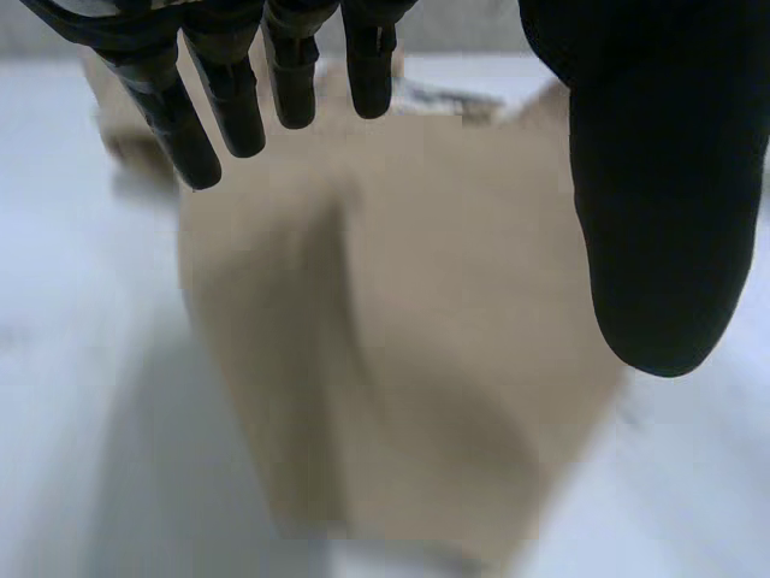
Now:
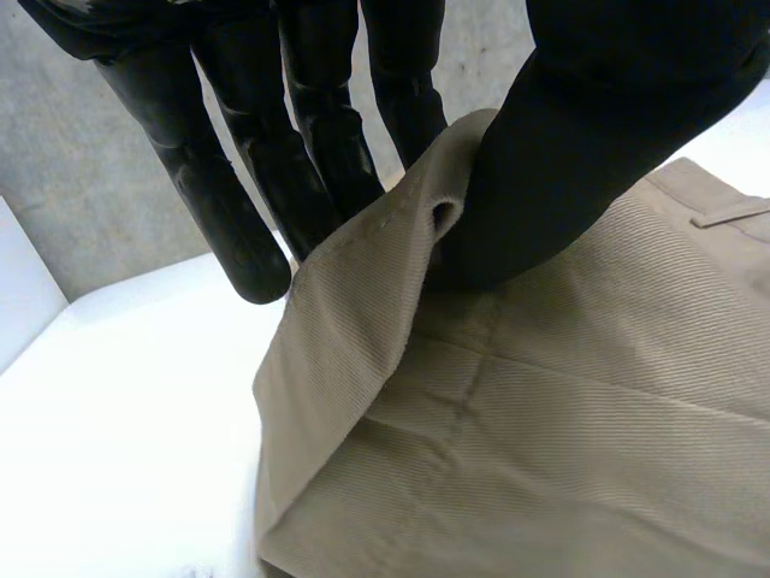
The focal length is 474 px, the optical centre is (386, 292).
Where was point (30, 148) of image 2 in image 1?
out of view
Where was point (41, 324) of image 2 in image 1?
out of view
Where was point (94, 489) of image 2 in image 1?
out of view
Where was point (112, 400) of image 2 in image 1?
out of view
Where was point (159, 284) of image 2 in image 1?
[44, 92]
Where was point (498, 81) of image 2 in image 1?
out of view
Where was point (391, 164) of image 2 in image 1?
[334, 33]
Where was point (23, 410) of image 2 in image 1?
out of view
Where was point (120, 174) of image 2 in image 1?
out of view
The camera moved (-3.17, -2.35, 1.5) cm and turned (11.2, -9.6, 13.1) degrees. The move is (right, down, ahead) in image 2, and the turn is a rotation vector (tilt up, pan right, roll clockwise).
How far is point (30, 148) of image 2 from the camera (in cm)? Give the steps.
Same point in image 1: out of view, so can't triangulate
Estimated depth ≈ 62.0 cm
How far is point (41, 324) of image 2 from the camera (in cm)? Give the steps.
Same point in image 1: out of view, so can't triangulate
Estimated depth ≈ 61.6 cm
